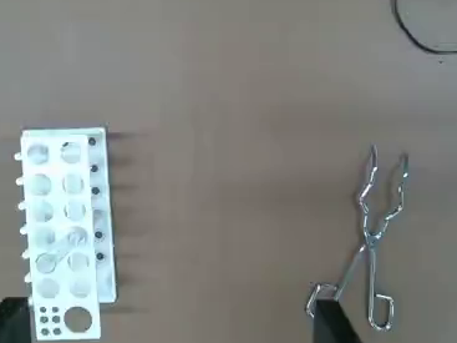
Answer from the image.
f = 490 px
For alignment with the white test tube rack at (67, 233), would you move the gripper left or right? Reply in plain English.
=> Looks like left.
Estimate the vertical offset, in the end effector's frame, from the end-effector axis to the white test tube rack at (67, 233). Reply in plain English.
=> Shift 8.2 cm down.
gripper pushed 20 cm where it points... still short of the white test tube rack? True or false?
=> True
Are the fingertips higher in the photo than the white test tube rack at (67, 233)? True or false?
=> False.
